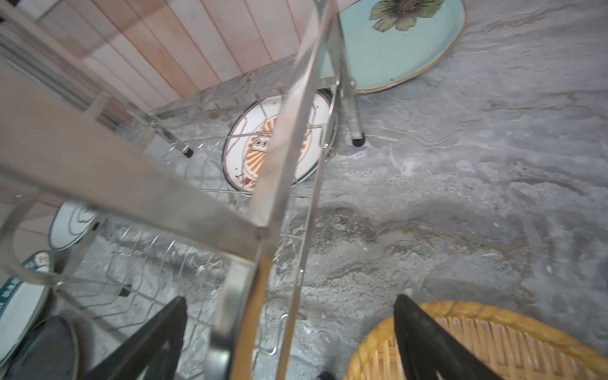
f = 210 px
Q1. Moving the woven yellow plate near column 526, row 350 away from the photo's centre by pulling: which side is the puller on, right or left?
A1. right

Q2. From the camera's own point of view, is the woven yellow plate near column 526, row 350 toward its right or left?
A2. right

